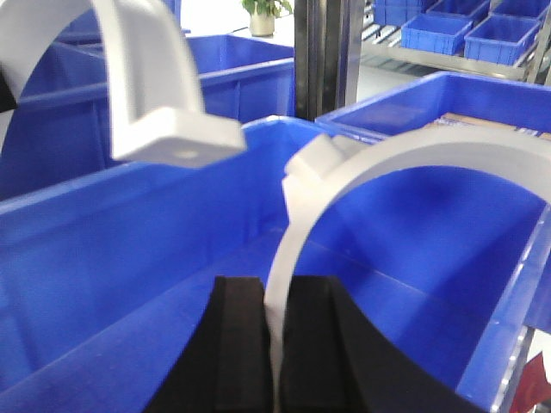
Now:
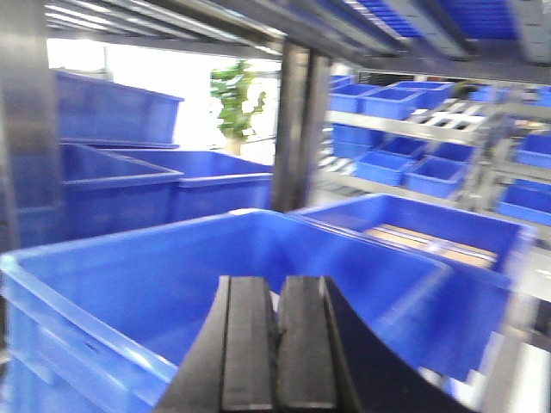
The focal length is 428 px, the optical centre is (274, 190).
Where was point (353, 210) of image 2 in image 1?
[406, 100]
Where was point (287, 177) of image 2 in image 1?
[316, 62]
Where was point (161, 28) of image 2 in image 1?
out of view
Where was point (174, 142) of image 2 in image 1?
[182, 27]
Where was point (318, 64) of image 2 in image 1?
out of view
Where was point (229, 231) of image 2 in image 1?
[235, 154]
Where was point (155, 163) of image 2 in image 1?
hidden
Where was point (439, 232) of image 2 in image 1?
[518, 120]
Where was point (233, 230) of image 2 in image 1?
[241, 151]
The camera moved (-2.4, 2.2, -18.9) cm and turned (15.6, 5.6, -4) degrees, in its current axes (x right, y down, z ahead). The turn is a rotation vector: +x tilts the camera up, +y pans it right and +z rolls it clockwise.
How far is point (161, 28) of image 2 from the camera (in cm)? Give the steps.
In image 1: out of view, so can't triangulate
Depth by eye ≈ 111.0 cm
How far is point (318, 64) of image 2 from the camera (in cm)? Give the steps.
In image 1: out of view, so can't triangulate
Depth by eye ≈ 92.6 cm
